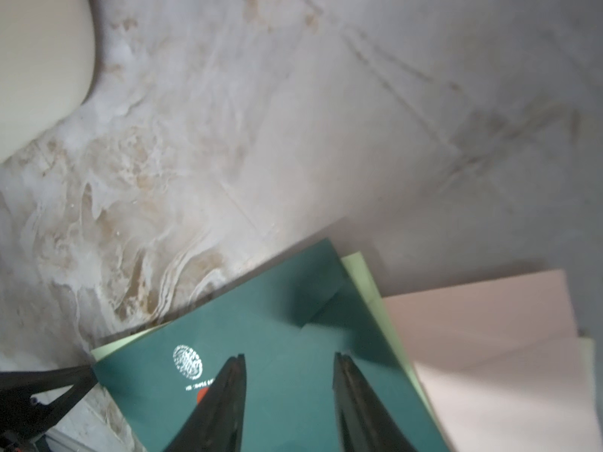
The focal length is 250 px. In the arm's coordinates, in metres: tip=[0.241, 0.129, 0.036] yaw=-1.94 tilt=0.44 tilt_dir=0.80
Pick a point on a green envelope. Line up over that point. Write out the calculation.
Green envelope: at (296, 316)
Spot straight below the gripper: (306, 337)
Offset right in the image ≈ -0.005 m
Offset up in the image ≈ 0.009 m
Image right, in the arm's axes = (cos(yaw), sin(yaw)) = (cos(-1.94), sin(-1.94)) = (-0.361, -0.933)
Image up, in the arm's axes = (-sin(yaw), cos(yaw)) = (0.933, -0.361)
Move = offset right · image right + offset up · image up = -0.005 · (-0.361, -0.933) + 0.009 · (0.933, -0.361) = (0.010, 0.001) m
Goal = tip + move = (0.241, 0.129) + (0.010, 0.001) = (0.251, 0.130) m
Distance to move = √(0.010² + 0.001²) = 0.010 m
Lined up already (within 0.02 m)? 0.010 < 0.02, so yes
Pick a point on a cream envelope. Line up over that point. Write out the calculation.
Cream envelope: at (489, 339)
Spot straight below the gripper: (306, 337)
Offset right in the image ≈ 0.064 m
Offset up in the image ≈ 0.014 m
Image right, in the arm's axes = (cos(yaw), sin(yaw)) = (cos(-1.94), sin(-1.94)) = (-0.361, -0.933)
Image up, in the arm's axes = (-sin(yaw), cos(yaw)) = (0.933, -0.361)
Move = offset right · image right + offset up · image up = 0.064 · (-0.361, -0.933) + 0.014 · (0.933, -0.361) = (-0.010, -0.065) m
Goal = tip + move = (0.241, 0.129) + (-0.010, -0.065) = (0.231, 0.064) m
Distance to move = √((-0.010)² + (-0.065)²) = 0.066 m
Lined up already (within 0.02 m)? 0.066 ≥ 0.02, so no
